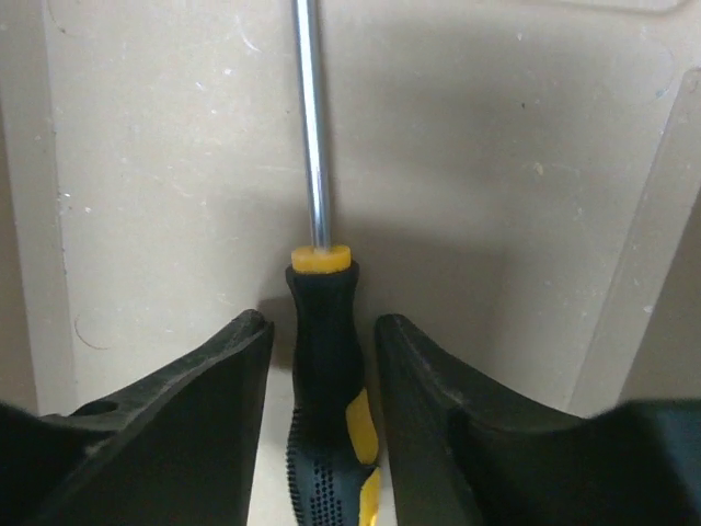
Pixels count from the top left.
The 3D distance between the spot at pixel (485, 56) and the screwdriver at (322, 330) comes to eight centimetres.
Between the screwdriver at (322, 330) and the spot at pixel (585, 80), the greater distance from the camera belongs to the screwdriver at (322, 330).
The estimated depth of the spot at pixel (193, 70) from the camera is thirteen centimetres.
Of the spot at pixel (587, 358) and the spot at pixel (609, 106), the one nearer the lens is the spot at pixel (609, 106).
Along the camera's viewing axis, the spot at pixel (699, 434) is three centimetres out.
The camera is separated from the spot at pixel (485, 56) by twelve centimetres.
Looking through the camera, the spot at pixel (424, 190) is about thirteen centimetres away.
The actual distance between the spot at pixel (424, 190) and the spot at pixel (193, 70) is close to seven centimetres.
